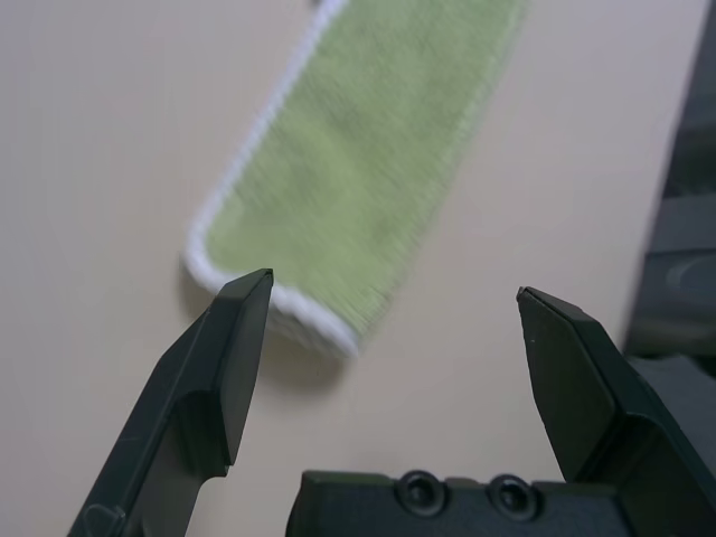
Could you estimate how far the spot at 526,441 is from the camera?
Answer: About 201 mm
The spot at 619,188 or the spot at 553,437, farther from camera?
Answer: The spot at 619,188
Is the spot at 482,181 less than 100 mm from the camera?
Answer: No
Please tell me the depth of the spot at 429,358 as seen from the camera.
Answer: About 210 mm
